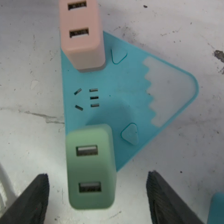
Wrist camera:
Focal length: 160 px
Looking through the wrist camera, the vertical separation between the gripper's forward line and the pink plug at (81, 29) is 8 cm up.
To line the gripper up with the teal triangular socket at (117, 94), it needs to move 2 cm right.
